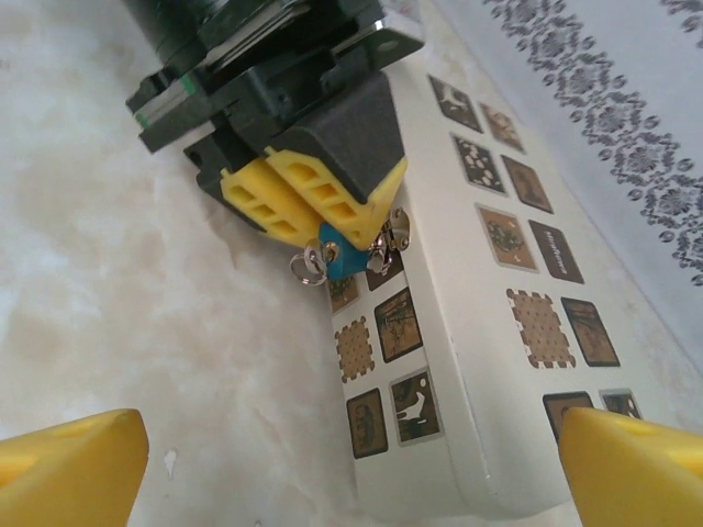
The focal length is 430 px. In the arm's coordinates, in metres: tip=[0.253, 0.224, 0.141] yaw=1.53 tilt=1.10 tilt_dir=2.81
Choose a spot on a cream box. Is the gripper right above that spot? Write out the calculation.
Cream box: pixel (461, 362)
Going straight down, the gripper lands at: (207, 490)
Offset right in the image ~ 0.065 m
Offset up in the image ~ 0.037 m
Image right, in the arm's axes = (cos(yaw), sin(yaw)) = (cos(1.53), sin(1.53)) = (0.041, 0.999)
Image up, in the arm's axes = (-sin(yaw), cos(yaw)) = (-0.999, 0.041)
Move = offset right * image right + offset up * image up = 0.065 * (0.041, 0.999) + 0.037 * (-0.999, 0.041) = (-0.034, 0.066) m
Goal = tip + move = (0.253, 0.224) + (-0.034, 0.066) = (0.219, 0.290) m
Length of the move = sqrt((-0.034)**2 + 0.066**2) = 0.074 m
Lined up (within 0.02 m)? 0.074 >= 0.02, so no
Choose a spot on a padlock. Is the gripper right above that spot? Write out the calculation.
Padlock: pixel (344, 259)
Going straight down, the gripper lands at: (207, 490)
Offset right in the image ~ 0.023 m
Offset up in the image ~ 0.080 m
Image right, in the arm's axes = (cos(yaw), sin(yaw)) = (cos(1.53), sin(1.53)) = (0.041, 0.999)
Image up, in the arm's axes = (-sin(yaw), cos(yaw)) = (-0.999, 0.041)
Move = offset right * image right + offset up * image up = 0.023 * (0.041, 0.999) + 0.080 * (-0.999, 0.041) = (-0.079, 0.026) m
Goal = tip + move = (0.253, 0.224) + (-0.079, 0.026) = (0.174, 0.250) m
Length of the move = sqrt((-0.079)**2 + 0.026**2) = 0.083 m
Lined up (within 0.02 m)? 0.083 >= 0.02, so no
